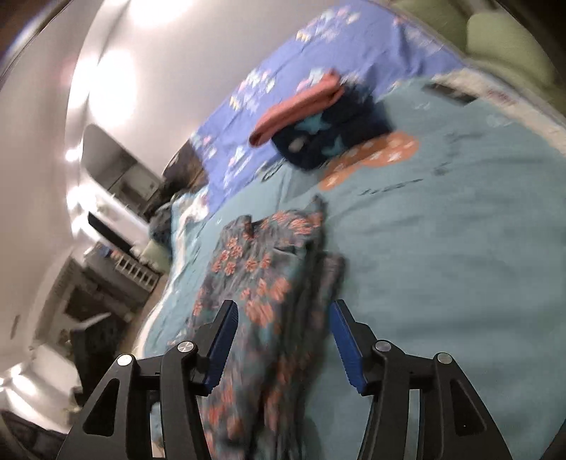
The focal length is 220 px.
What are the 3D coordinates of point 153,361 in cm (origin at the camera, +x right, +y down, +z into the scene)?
(-5.3, 4.5, 6.8)

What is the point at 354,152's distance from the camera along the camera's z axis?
301 millimetres

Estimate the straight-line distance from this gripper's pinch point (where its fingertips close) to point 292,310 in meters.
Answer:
0.04

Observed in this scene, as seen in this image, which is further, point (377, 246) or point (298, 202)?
point (298, 202)

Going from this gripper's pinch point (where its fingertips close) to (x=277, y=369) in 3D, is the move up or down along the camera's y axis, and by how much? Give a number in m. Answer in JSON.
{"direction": "down", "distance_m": 0.052}

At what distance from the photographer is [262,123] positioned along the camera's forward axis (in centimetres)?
32.6

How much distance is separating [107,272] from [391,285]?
4.71 meters

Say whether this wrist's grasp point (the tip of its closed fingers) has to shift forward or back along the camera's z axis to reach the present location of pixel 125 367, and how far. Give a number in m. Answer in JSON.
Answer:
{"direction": "back", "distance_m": 0.073}

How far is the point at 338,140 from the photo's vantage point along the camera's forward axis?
1.028 feet

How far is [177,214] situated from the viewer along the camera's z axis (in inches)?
52.16

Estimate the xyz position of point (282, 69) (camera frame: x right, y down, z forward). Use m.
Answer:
(-0.010, -0.921, 0.839)

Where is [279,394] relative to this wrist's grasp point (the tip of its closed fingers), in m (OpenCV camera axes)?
(-0.005, 0.067, 0.002)

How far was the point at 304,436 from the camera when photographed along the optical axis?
0.387 feet

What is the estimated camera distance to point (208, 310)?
0.27 metres

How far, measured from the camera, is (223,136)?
3.880 ft

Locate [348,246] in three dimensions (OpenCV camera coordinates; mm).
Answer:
(61, -3, 203)

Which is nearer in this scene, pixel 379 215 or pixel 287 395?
pixel 287 395

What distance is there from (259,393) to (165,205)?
1540 mm

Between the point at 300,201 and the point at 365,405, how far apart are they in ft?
0.91

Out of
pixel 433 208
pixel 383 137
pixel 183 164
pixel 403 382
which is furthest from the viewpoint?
pixel 183 164

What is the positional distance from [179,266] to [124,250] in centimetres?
307.9

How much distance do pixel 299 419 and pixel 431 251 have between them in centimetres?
16.4

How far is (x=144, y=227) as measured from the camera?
2646 millimetres

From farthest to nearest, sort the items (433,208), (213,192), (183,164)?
1. (183,164)
2. (213,192)
3. (433,208)

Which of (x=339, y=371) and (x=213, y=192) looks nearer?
(x=339, y=371)

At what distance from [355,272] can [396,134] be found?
0.23 metres

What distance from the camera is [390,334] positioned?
0.13 metres
